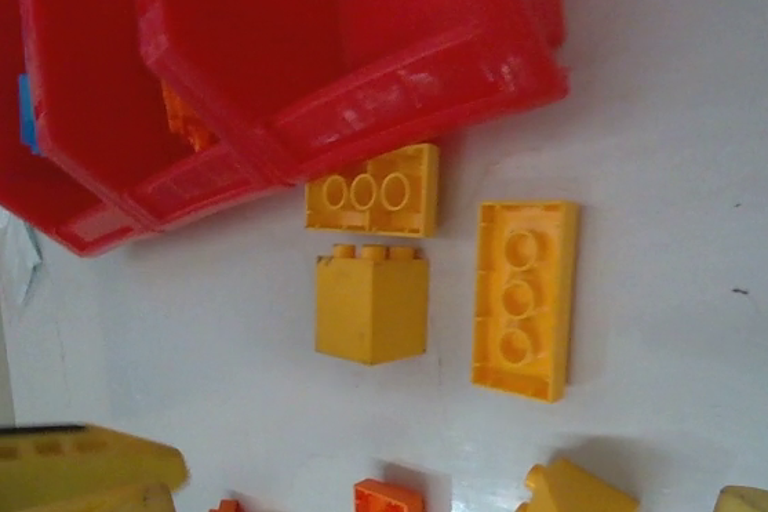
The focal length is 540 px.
1. Is advancing the gripper 8 cm too little to take its fingertips up to the flat yellow block at (372, 189)?
A. Yes
B. No
A.
2. Does the flat yellow block at (372, 189) lie within 1.5 cm of the gripper's line of approach?
A. No
B. Yes
A.
3. If the flat yellow block at (372, 189) were slid to the red tray at (411, 89), which way would it move in the image, down or up?
A. down
B. up
B.
